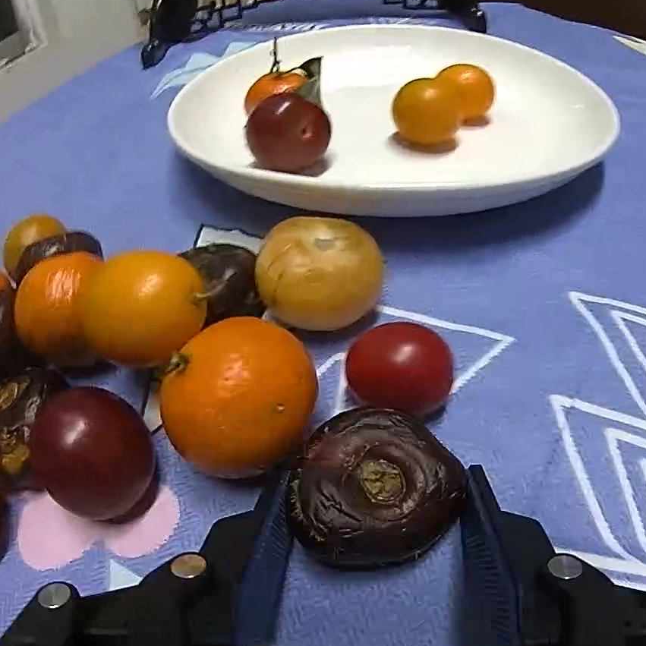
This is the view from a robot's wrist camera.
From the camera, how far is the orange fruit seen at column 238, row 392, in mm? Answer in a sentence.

The camera is separated from the orange fruit seen at column 238, row 392 by 105 mm.

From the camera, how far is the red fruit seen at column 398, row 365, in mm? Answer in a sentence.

The camera is separated from the red fruit seen at column 398, row 365 by 127 mm.

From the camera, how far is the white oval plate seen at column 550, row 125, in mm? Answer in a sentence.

The camera is separated from the white oval plate seen at column 550, row 125 by 242 mm.

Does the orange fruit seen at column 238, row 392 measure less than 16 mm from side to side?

No

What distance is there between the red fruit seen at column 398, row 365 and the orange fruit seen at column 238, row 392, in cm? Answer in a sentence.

The distance from the red fruit seen at column 398, row 365 to the orange fruit seen at column 238, row 392 is 4.4 cm.

